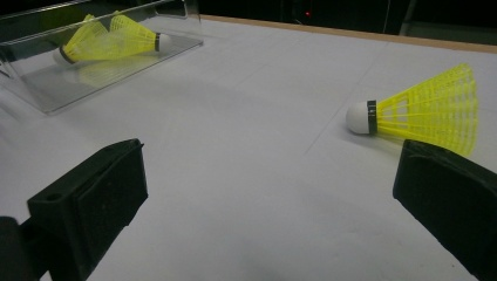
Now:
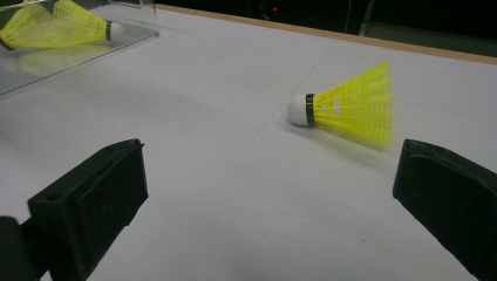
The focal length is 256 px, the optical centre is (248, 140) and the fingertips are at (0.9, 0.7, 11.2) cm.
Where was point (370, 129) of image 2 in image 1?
[447, 138]
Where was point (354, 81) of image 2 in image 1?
[425, 85]
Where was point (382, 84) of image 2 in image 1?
[464, 89]
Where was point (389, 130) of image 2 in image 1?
[472, 140]
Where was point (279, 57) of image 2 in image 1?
[327, 62]
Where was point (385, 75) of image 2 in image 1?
[466, 79]
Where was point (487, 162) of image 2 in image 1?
out of view
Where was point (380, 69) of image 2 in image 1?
[459, 72]
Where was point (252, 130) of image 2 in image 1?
[308, 139]
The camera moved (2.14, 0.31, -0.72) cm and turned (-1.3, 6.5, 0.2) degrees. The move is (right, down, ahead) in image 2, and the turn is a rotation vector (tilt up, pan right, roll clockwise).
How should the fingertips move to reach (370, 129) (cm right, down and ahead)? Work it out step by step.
In image 1: (447, 138)
Lens distortion: small
Without the rotation = (447, 138) rotated by (1.3, -6.5, -0.2) degrees = (404, 132)
Parallax in x = 404 - 370 = 34 px
Pixels from centre = 404 - 248 = 156 px
Depth = (focal length · move right - pixels from centre · move ahead) / parallax = (256 · 2.14 - 156 · (-0.72)) / 34 = (547.84 - (-112.32)) / 34 = 660.16 / 34 = 19.4 cm
Right of the camera ≈ 9.4 cm
Down from the camera ≈ -0.8 cm
Offset = (right, down, depth) - fingertips = (9.4, -0.8, 19.4) - (0.9, 0.7, 11.2) = (8.5, -1.5, 8.2) cm
Would closing now pinch that exact spot? no
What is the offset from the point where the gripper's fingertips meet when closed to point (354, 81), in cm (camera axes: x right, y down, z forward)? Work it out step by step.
In image 1: (425, 85)
Lens distortion: small
Without the rotation = (425, 85) rotated by (1.3, -6.5, -0.2) degrees = (386, 82)
Parallax in x = 386 - 354 = 32 px
Pixels from centre = 386 - 248 = 138 px
Depth = (focal length · move right - pixels from centre · move ahead) / parallax = (256 · 2.14 - 138 · (-0.72)) / 32 = (547.84 - (-99.36)) / 32 = 647.2 / 32 = 20.2 cm
Right of the camera = (x - centre x) · depth / focal length = (354 - 248) · 20.2 / 256 = 8.4 cm
Down from the camera = (y - centre y) · depth / focal length = (81 - 140) · 20.2 / 256 = -4.7 cm
Offset = (right, down, depth) - fingertips = (8.4, -4.7, 20.2) - (0.9, 0.7, 11.2) = (7.5, -5.4, 9.0) cm
Would closing now pinch that exact spot? no
